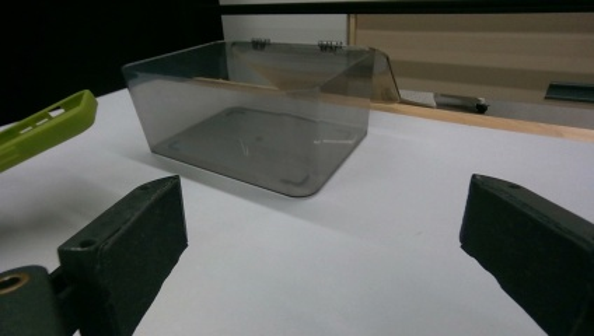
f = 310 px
Q1. Check whether the distance from the camera to point (352, 80) is below 200 millimeters.
A1. no

Q2. Which lies at a shorter distance from the camera: point (181, 108) or point (108, 157)?
A2. Point (181, 108) is closer.

Q3. Is point (342, 125) nearer the camera than point (303, 56), or is it the reverse?
A3. Looks like point (342, 125).

Q4. Is point (453, 290) at less than 400 millimeters from the camera?
A4. yes

Q5. Distance between point (453, 290) and point (303, 56) please
A5. Around 303 millimeters.

Q6. Tell me the distance from the viewpoint to point (55, 87).
A6. 1171 millimeters from the camera.

